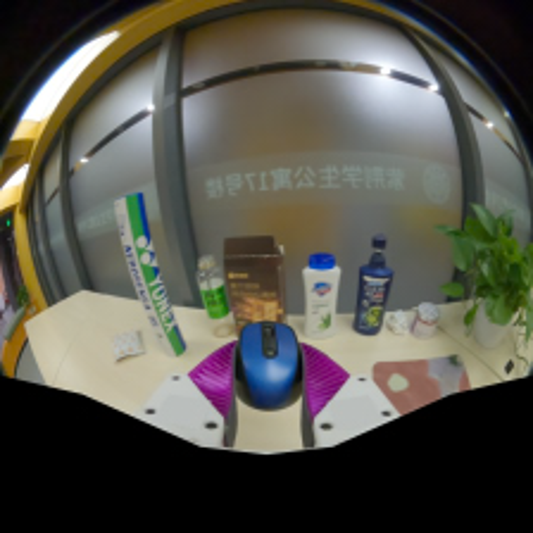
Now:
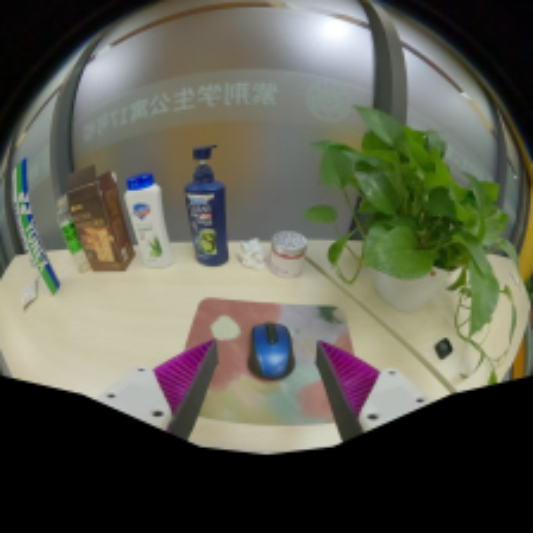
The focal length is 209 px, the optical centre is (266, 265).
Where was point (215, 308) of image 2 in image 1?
[386, 369]
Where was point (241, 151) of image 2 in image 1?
[379, 232]
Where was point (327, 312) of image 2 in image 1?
[453, 360]
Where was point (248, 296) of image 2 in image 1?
[405, 356]
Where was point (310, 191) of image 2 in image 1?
[426, 264]
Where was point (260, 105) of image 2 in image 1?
[393, 190]
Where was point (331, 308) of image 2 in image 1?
[455, 356]
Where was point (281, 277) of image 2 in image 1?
[422, 339]
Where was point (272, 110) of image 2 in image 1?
[402, 195]
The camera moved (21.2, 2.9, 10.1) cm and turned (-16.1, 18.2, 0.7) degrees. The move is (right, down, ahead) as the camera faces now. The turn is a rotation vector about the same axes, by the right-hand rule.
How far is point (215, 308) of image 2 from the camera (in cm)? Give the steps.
Match in image 1: (386, 369)
Lens distortion: too large to triangulate
Depth by eye ≈ 34.3 cm
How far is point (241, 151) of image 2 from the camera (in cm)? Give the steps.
Match in image 1: (379, 232)
Lens distortion: too large to triangulate
Depth by eye ≈ 46.2 cm
